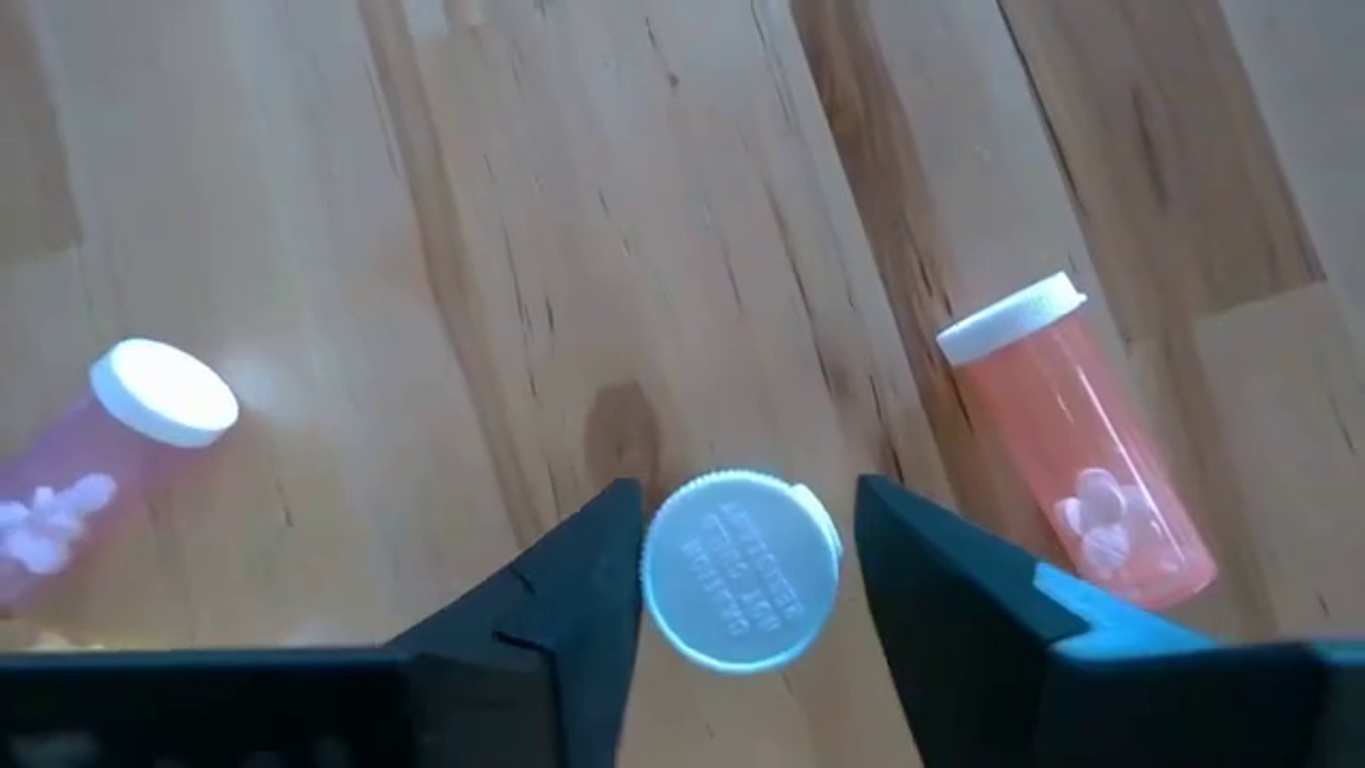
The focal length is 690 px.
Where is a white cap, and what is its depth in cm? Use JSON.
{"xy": [741, 542], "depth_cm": 9.1}
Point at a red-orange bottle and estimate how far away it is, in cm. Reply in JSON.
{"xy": [1020, 350], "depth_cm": 13.3}
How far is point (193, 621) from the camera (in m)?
0.159
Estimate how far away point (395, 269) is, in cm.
16.0
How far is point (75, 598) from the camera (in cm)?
16.1
